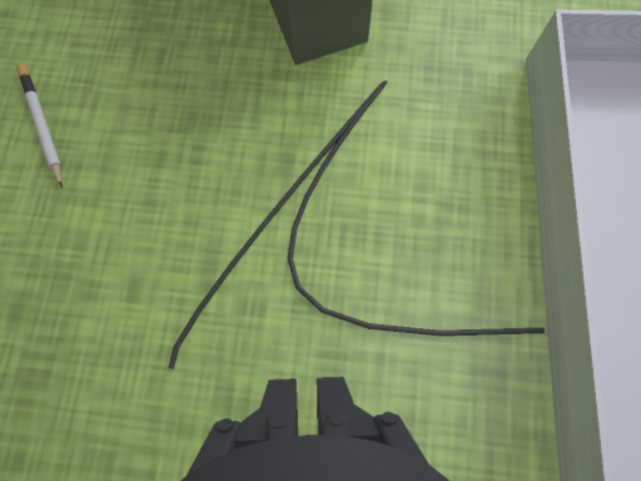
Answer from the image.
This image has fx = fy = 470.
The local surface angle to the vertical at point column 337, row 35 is 0 degrees.
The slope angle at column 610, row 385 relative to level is 0 degrees.
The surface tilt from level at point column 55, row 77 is 0 degrees.
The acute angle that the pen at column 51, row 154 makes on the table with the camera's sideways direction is 65 degrees.
